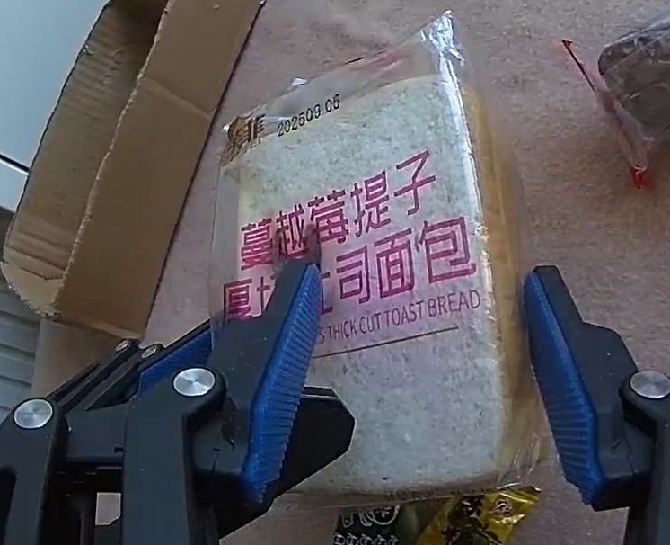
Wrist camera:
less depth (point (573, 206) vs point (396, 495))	point (396, 495)
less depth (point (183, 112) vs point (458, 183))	point (458, 183)
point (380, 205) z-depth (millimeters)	123
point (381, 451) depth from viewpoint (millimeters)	117
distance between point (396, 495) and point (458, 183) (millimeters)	71
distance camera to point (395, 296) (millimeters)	118
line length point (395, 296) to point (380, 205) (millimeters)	21
